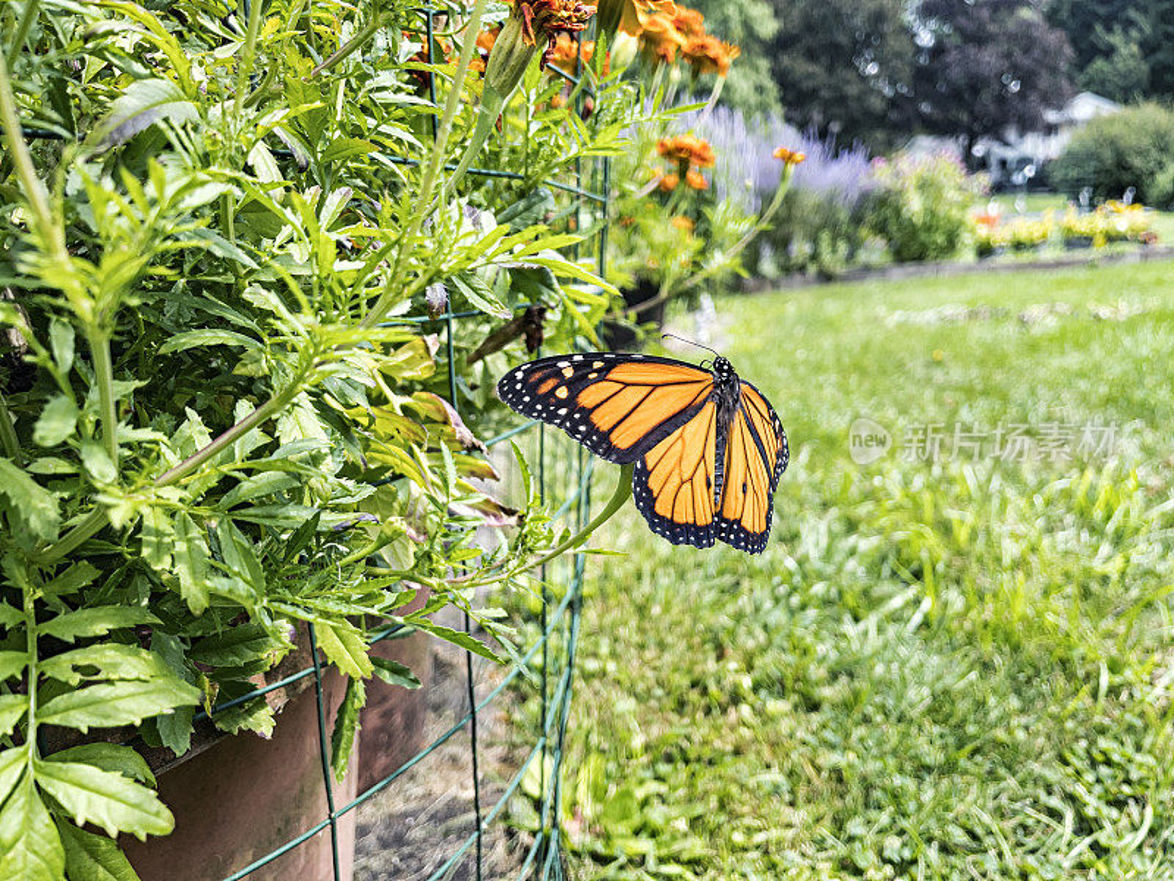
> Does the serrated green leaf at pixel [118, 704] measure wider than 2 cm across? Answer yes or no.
no
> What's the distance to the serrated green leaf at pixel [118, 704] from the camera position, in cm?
25.4 cm
